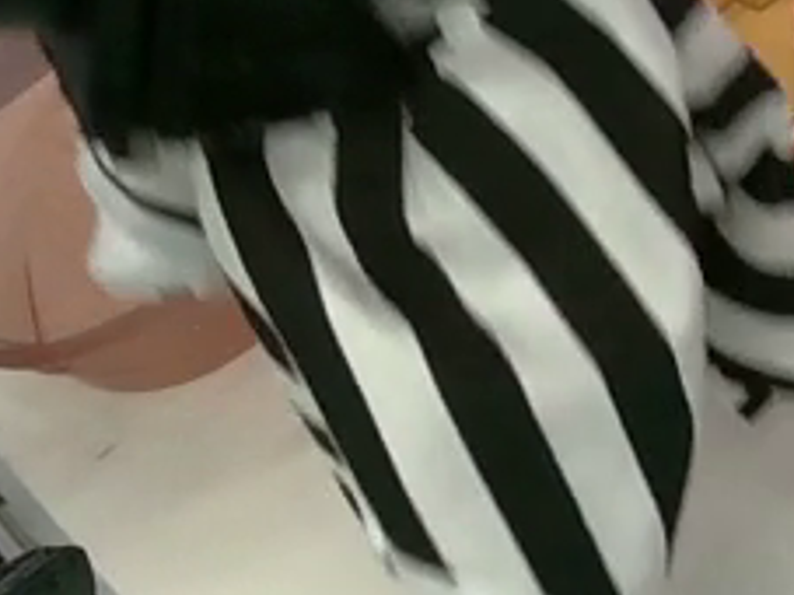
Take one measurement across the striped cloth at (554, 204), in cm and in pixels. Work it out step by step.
Actual size ≈ 16.9 cm
Endpoints: (320, 442), (728, 29)
Size in pixels = √((728 - 320)² + (442 - 29)²) = 581 px
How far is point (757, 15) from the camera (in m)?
0.729
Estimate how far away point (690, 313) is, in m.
0.352
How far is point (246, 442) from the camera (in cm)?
65.7
